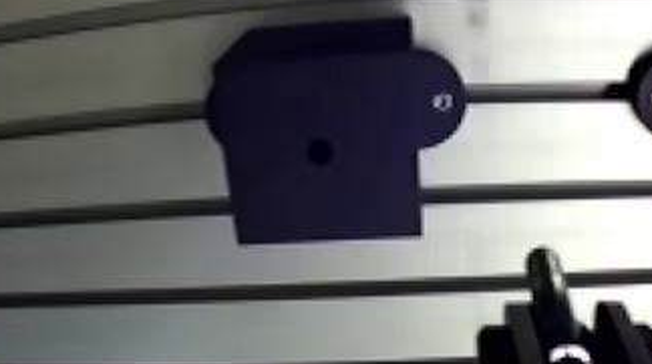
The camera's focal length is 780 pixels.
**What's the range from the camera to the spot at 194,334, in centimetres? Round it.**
41

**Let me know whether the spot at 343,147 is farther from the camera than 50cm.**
no

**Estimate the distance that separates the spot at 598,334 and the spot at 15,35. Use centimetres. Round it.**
32

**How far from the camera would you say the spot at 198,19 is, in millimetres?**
347

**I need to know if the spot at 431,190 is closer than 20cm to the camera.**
no

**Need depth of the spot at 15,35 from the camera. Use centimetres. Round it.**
36

